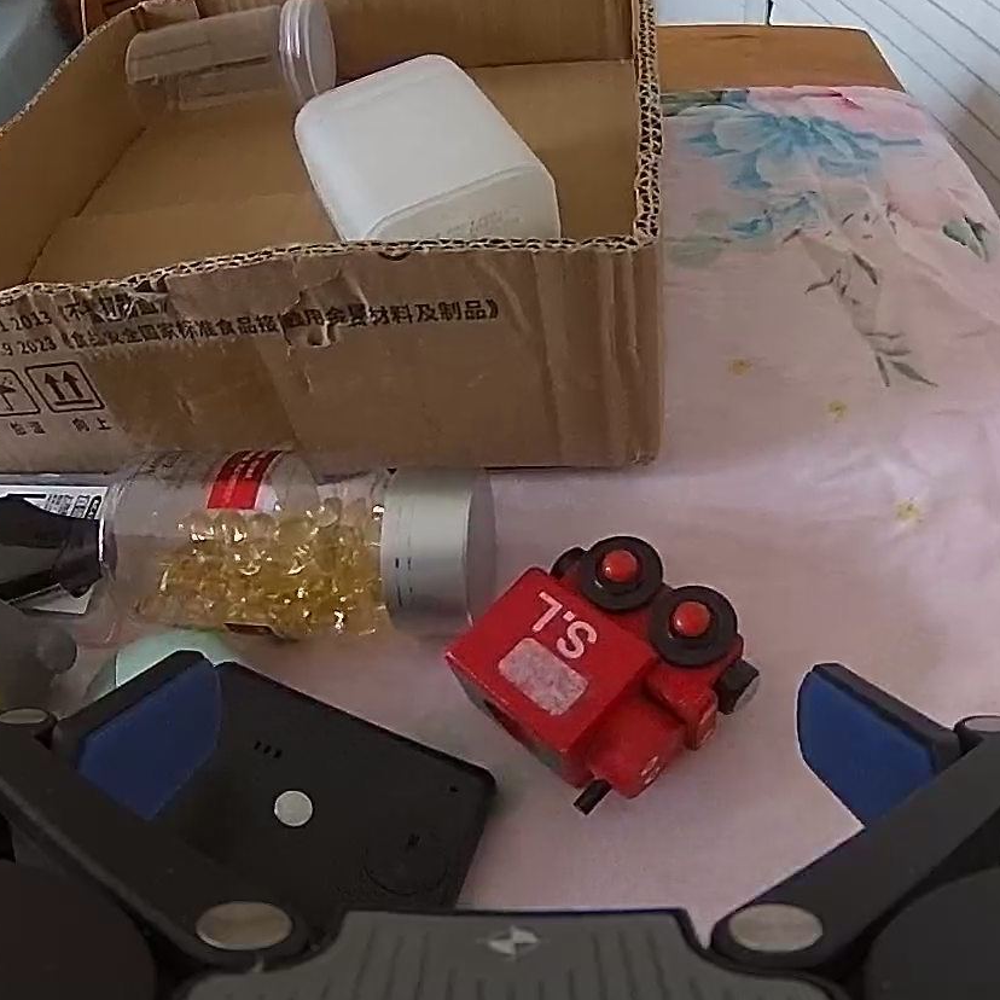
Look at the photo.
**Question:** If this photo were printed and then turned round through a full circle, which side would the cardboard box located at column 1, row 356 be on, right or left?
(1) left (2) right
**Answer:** (1) left

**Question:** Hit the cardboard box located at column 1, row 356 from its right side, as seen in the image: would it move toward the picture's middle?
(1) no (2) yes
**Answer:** (1) no

